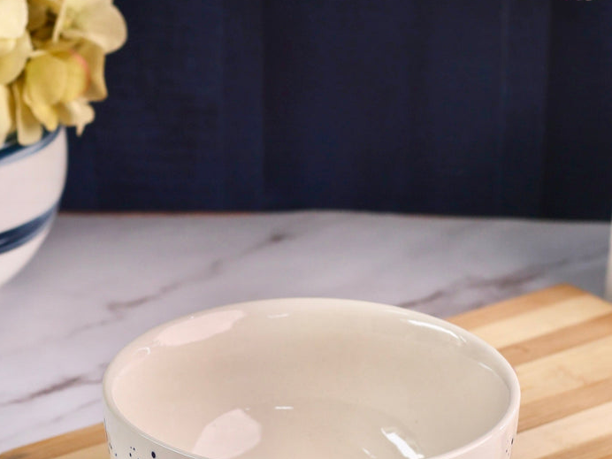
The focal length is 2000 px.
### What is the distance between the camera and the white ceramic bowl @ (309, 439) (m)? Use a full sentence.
From where the picture was taken, the white ceramic bowl @ (309, 439) is about 0.79 m away.

